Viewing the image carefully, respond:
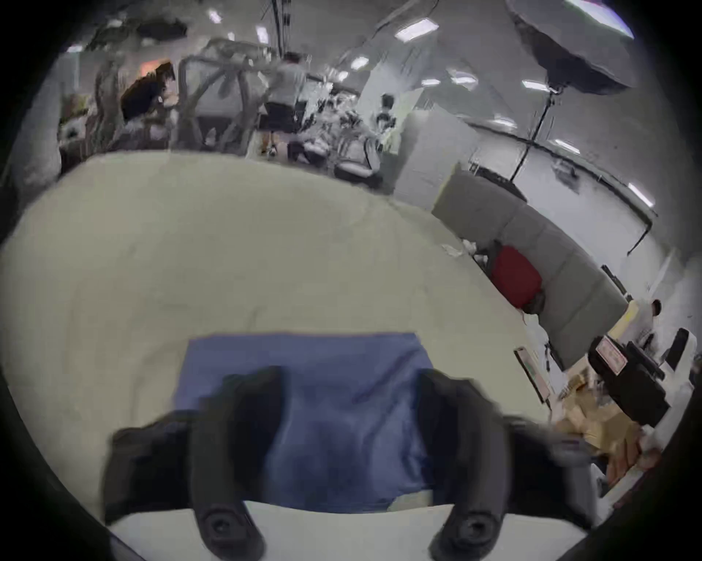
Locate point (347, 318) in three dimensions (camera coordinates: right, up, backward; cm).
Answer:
(-0.5, -4.9, -27.2)

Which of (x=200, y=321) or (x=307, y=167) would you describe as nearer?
(x=200, y=321)

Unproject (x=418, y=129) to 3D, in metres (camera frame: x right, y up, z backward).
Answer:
(1.027, 2.323, -2.531)

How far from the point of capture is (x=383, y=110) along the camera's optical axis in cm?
215.8

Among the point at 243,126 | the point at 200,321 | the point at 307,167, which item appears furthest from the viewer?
the point at 307,167

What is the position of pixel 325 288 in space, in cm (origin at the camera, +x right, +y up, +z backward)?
(-3.8, -1.0, -29.7)

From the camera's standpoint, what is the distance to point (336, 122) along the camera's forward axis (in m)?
2.800

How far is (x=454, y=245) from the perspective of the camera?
761mm

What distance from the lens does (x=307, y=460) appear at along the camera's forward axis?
0.409 feet

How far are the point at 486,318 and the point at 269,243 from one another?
507mm

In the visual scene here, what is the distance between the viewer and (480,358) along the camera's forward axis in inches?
12.60

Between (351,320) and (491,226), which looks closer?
(351,320)

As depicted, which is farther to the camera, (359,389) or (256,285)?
(256,285)

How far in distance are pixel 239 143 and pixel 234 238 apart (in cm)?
95.7

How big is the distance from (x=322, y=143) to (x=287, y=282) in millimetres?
3699

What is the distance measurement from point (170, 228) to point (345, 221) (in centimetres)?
38.4

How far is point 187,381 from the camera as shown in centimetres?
12.9

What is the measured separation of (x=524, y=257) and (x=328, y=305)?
0.762 meters

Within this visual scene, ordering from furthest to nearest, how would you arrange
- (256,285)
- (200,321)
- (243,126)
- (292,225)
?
(243,126) > (292,225) > (256,285) > (200,321)

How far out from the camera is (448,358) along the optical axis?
28.8 centimetres

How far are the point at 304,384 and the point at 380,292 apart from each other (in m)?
0.206

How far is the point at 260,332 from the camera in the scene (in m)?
0.205

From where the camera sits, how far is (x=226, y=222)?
316mm
